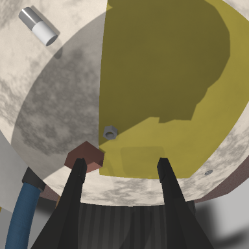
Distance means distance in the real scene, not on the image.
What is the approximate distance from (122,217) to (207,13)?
66.0cm

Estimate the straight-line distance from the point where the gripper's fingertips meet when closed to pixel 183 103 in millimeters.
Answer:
92

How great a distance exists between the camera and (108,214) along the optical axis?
471 millimetres

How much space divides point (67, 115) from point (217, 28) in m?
0.194

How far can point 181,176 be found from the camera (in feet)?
0.809

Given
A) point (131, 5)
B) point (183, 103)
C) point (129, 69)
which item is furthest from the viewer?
point (183, 103)

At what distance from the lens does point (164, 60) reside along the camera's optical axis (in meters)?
0.102

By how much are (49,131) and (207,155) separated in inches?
10.81

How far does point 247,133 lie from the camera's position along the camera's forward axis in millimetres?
161

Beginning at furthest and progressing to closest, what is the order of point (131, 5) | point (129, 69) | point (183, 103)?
point (183, 103)
point (129, 69)
point (131, 5)

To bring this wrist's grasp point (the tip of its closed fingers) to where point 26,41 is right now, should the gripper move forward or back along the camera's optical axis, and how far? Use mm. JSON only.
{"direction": "back", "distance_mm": 29}

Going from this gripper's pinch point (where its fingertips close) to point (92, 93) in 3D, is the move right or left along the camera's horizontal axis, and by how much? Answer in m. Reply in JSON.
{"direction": "left", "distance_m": 0.031}

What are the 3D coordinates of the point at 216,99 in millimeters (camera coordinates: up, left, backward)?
(30, -114, -124)

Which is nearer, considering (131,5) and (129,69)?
(131,5)

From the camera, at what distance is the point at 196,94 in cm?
12.2

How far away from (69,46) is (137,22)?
0.065m

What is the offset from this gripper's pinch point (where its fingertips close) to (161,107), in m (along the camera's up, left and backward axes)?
(0.054, -0.044, -0.025)

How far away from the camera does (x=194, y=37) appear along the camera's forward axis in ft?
0.274

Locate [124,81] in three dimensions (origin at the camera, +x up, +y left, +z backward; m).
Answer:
(0.042, 0.000, -0.117)

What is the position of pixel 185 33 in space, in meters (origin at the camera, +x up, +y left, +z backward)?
(0.081, -0.056, -0.083)

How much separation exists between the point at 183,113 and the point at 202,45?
0.081 meters

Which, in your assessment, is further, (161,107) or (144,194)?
(144,194)

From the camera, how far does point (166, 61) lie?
102 millimetres

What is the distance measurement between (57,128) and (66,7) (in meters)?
0.148

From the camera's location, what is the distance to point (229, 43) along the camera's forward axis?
7.9 centimetres

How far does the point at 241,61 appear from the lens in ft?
0.289
